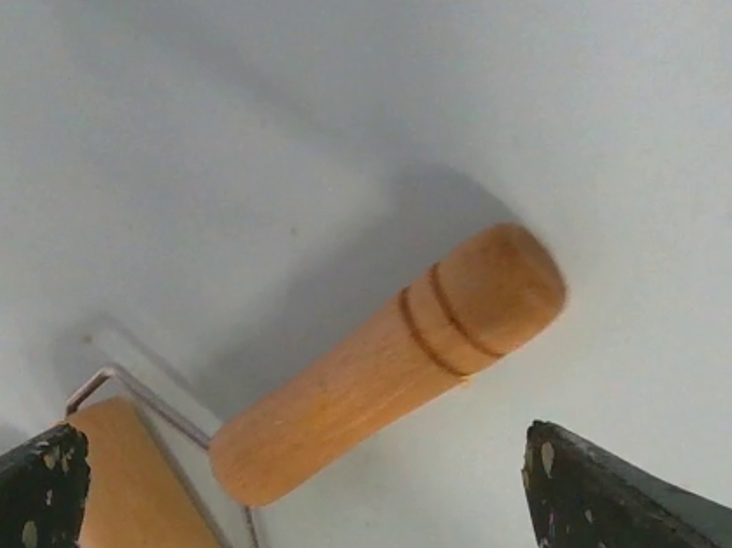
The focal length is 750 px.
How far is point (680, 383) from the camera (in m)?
0.18
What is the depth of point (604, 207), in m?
0.18
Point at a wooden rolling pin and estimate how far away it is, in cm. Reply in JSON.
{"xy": [487, 298], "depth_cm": 17.6}
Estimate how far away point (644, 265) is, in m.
0.18
